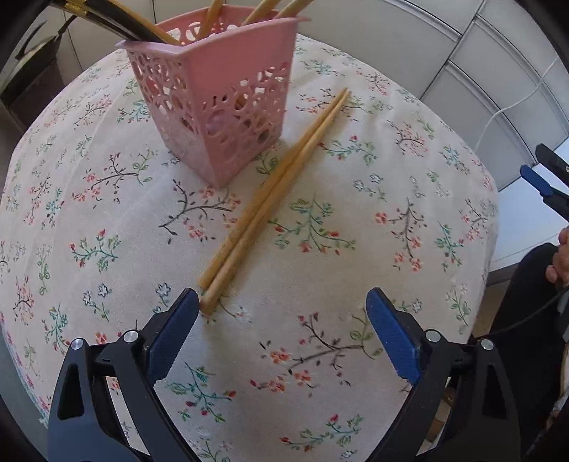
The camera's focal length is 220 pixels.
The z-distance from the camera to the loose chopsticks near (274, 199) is 5.4 inches.
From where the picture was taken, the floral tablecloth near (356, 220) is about 5.7 inches away.
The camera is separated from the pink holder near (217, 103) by 3.1 inches.
